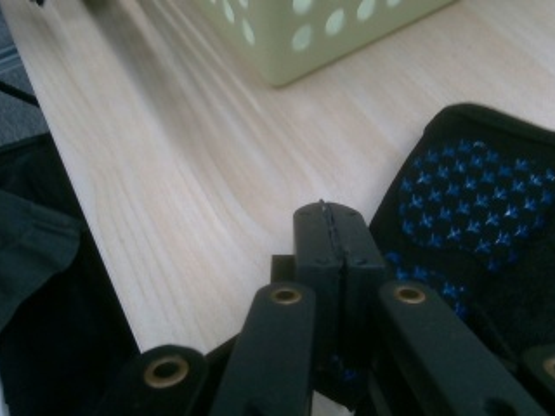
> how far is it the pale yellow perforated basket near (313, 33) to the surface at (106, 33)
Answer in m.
0.101 meters.
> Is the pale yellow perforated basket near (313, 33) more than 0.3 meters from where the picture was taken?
No.
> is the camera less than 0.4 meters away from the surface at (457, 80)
Yes.
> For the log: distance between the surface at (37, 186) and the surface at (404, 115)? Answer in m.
0.244 meters.
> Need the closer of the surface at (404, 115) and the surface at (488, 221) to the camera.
The surface at (488, 221).
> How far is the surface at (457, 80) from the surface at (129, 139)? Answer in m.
0.136 meters.
